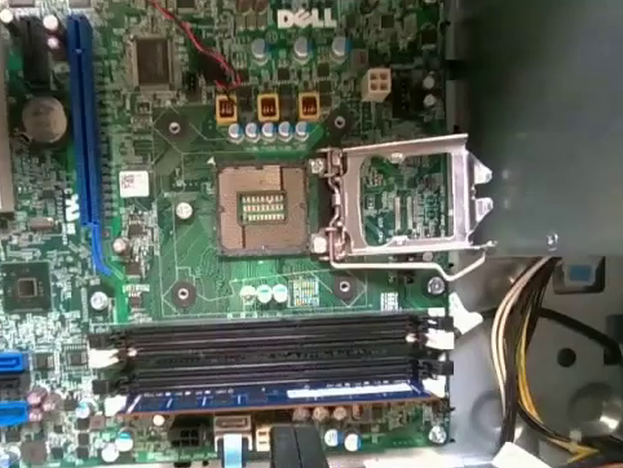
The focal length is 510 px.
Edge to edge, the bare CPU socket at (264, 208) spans 4.0 cm.
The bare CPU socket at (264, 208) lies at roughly 23.5 cm from the camera.
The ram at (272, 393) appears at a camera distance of 22.7 cm.
